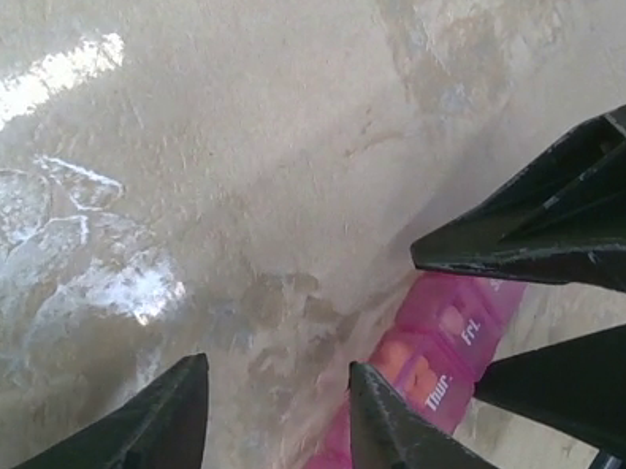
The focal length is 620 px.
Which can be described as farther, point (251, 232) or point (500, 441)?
point (500, 441)

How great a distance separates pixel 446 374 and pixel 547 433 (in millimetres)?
120

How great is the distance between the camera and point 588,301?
1.132 ft

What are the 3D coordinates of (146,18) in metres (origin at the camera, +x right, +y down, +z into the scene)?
(-0.050, -0.065, 0.189)

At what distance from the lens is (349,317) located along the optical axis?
0.772 ft

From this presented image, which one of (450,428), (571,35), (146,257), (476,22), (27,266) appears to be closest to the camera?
(27,266)

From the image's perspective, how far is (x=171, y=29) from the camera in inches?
7.65

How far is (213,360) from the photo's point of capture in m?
0.199

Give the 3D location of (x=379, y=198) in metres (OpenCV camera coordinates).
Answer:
(0.026, -0.014, 0.246)

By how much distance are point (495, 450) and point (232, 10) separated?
0.743ft

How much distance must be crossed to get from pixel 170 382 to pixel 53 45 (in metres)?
0.104

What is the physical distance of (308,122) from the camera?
8.89 inches

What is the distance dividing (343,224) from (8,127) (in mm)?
118

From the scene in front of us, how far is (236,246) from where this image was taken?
20.6cm

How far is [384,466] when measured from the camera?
84 mm

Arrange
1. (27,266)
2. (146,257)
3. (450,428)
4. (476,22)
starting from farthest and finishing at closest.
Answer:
(476,22) > (450,428) > (146,257) > (27,266)

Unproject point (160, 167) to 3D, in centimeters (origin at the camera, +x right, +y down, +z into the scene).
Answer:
(-4.6, -2.0, 19.0)

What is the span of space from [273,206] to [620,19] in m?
0.277

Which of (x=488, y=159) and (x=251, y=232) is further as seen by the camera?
(x=488, y=159)

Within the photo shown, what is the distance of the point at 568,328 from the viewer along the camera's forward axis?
33.2 cm

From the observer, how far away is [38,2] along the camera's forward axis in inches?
6.70

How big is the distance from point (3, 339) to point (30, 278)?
18 mm

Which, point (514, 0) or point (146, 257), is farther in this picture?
point (514, 0)
